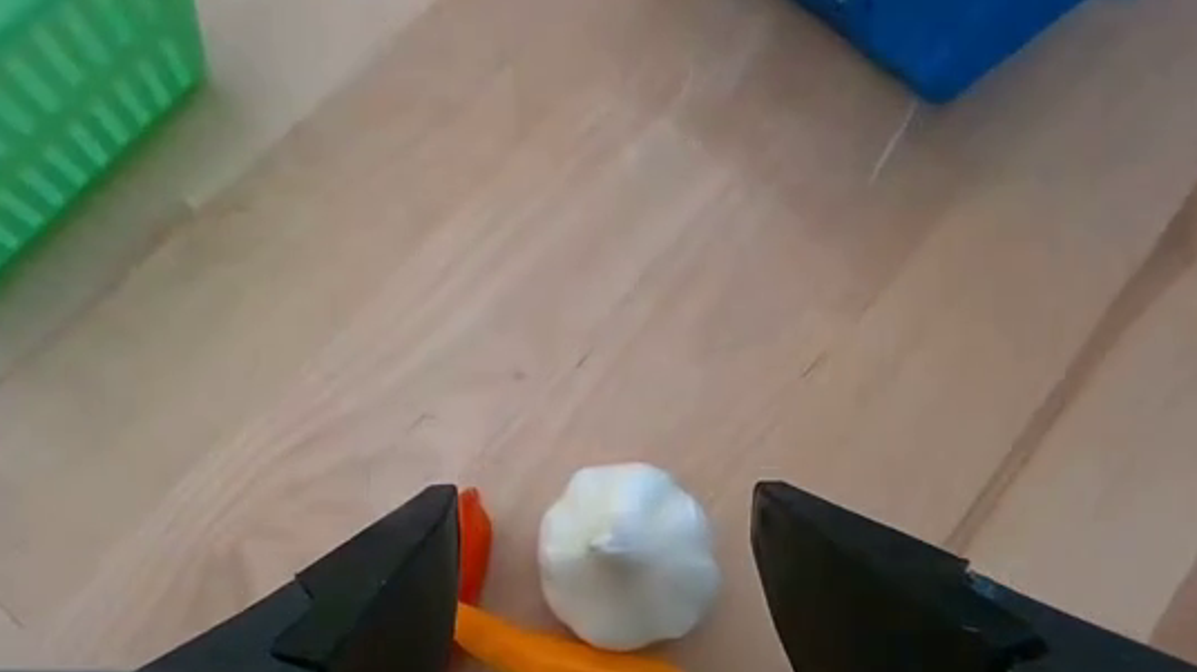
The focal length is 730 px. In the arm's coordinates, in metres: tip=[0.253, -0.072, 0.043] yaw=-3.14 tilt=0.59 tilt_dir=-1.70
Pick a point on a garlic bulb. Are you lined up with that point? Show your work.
Garlic bulb: pixel (630, 577)
Spot straight below the gripper: (575, 532)
Error right in the picture ≈ 0.011 m
Error up in the picture ≈ -0.008 m
Picture right, in the arm's axes = (cos(yaw), sin(yaw)) = (cos(-3.14), sin(-3.14)) = (-1.000, -0.002)
Picture up, in the arm's axes = (-sin(yaw), cos(yaw)) = (0.002, -1.000)
Move = error right × picture right + error up × picture up = 0.011 × (-1.000, -0.002) + (-0.008) × (0.002, -1.000) = (-0.011, 0.008) m
Goal = tip + move = (0.253, -0.072) + (-0.011, 0.008) = (0.242, -0.064) m
Length of the move = √((-0.011)² + 0.008²) = 0.014 m
Lined up (within 0.02 m)? 0.014 < 0.02, so yes
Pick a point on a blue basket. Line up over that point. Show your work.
Blue basket: pixel (939, 32)
Spot straight below the gripper: (575, 532)
Error right in the picture ≈ 0.091 m
Error up in the picture ≈ 0.119 m
Picture right, in the arm's axes = (cos(yaw), sin(yaw)) = (cos(-3.14), sin(-3.14)) = (-1.000, -0.002)
Picture up, in the arm's axes = (-sin(yaw), cos(yaw)) = (0.002, -1.000)
Move = error right × picture right + error up × picture up = 0.091 × (-1.000, -0.002) + 0.119 × (0.002, -1.000) = (-0.091, -0.119) m
Goal = tip + move = (0.253, -0.072) + (-0.091, -0.119) = (0.162, -0.191) m
Length of the move = √((-0.091)² + (-0.119)²) = 0.150 m
Lined up already (within 0.02 m)? 0.150 ≥ 0.02, so no
